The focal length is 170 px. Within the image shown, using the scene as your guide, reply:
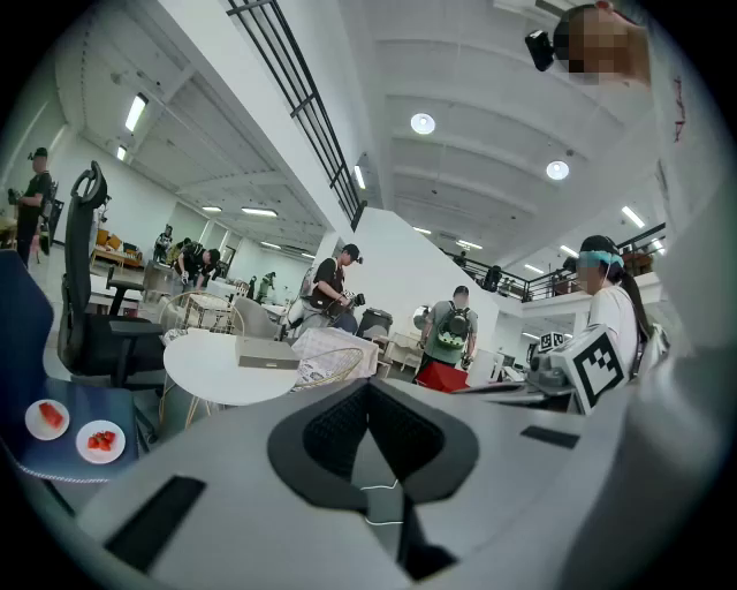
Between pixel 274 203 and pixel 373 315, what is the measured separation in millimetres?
3386

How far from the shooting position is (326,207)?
292.9cm

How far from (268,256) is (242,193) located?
11.001 feet

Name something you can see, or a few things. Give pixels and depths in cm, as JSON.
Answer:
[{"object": "box", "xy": [266, 355], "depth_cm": 58.7}]

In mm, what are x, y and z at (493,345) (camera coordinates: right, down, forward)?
(4685, 1913, 5534)

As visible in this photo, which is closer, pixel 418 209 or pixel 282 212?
pixel 282 212

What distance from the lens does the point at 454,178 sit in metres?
4.801

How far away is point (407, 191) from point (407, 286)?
4.529 metres

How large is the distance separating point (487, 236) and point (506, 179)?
3206 millimetres

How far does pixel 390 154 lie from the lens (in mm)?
4835

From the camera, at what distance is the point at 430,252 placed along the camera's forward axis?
4.018 m

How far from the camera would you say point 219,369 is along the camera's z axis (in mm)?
432

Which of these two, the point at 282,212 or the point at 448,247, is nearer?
the point at 282,212

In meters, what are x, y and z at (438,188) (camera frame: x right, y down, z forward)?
(2.553, -3.832, 5.500)

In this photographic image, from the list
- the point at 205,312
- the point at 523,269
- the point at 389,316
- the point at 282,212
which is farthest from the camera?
the point at 523,269

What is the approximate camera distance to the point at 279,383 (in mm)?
513

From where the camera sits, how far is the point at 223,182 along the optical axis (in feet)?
8.670

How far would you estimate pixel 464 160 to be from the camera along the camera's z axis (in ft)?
13.231
